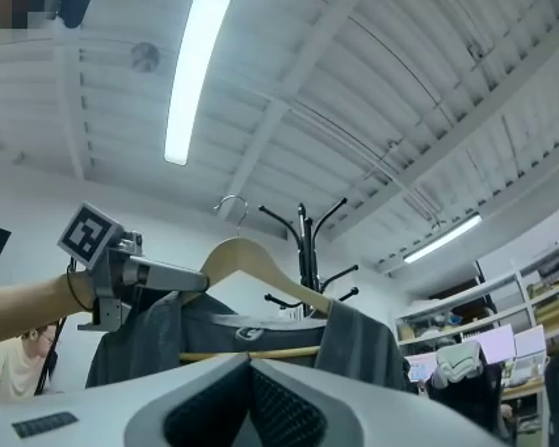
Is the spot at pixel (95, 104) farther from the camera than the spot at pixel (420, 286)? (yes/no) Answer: No
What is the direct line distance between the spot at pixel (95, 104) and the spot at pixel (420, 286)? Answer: 5.13 m
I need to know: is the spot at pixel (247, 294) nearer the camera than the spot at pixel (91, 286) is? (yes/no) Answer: No
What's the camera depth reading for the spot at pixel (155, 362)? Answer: 0.15 m
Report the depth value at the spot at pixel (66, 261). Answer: 1.13 m
